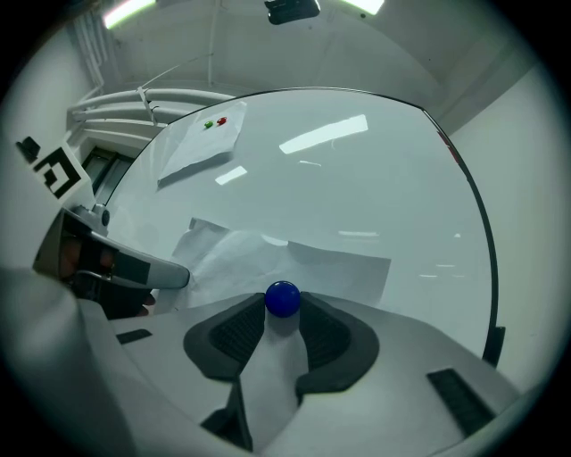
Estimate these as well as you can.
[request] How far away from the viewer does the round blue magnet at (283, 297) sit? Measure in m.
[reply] 0.102
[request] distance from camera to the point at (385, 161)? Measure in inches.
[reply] 6.1
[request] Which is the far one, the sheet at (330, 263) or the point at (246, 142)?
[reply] point at (246, 142)
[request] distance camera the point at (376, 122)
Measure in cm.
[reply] 19.9
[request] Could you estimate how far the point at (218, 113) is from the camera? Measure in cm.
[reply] 33.8
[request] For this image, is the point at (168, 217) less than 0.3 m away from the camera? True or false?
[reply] true
